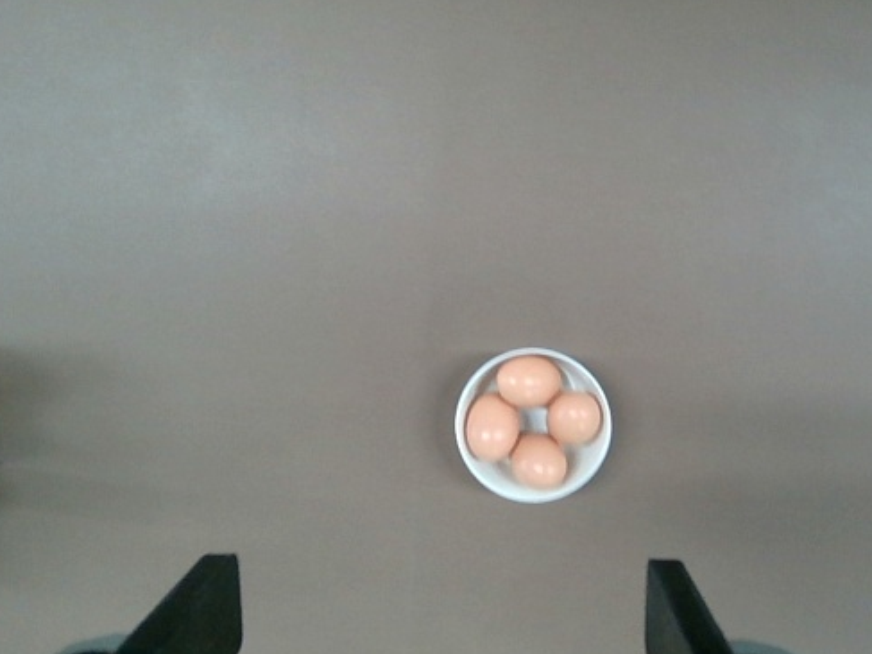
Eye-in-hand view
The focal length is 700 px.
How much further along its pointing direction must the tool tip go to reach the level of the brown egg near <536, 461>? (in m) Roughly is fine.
0.36 m
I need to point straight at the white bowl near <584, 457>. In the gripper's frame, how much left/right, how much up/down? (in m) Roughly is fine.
right 0.08 m, then down 0.09 m
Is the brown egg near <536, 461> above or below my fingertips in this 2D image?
above
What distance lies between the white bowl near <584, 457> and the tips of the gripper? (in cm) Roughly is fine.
39 cm
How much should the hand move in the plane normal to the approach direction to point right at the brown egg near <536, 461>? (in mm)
right 46 mm, then down 88 mm
